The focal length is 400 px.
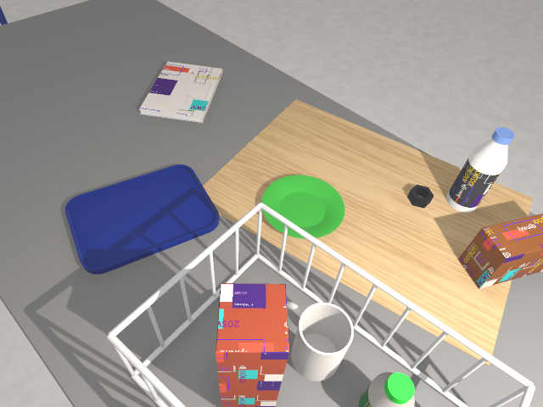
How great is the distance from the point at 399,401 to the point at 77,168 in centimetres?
68.0

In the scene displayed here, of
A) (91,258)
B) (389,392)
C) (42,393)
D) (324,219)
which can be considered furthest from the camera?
(42,393)

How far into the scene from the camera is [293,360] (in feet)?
1.80

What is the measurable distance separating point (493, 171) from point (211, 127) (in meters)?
0.56

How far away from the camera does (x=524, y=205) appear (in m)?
0.79

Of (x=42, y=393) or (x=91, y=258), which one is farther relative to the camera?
(x=42, y=393)

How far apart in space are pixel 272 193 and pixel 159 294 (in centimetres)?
33.6

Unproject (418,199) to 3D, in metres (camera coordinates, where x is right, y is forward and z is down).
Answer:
(0.276, 0.752, -0.007)

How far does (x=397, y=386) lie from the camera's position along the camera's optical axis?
1.456ft

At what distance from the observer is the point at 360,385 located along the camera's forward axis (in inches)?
21.47

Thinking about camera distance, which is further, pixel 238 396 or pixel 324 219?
pixel 324 219

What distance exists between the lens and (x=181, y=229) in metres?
0.69

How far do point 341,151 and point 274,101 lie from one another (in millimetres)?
222

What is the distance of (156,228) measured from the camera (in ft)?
2.27

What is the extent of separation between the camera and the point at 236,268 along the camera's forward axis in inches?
24.37

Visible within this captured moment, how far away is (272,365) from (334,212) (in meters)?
0.38

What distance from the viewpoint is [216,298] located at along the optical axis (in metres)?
0.61

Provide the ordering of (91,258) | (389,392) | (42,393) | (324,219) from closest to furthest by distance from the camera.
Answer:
(389,392) → (91,258) → (324,219) → (42,393)

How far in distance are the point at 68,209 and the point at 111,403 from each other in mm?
346

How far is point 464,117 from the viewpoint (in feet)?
6.81

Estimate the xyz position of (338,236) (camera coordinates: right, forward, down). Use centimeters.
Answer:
(11.9, 70.8, 5.8)

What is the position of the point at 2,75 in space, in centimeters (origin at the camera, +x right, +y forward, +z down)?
(-64.7, 96.2, -30.9)

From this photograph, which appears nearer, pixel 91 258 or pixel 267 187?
pixel 91 258
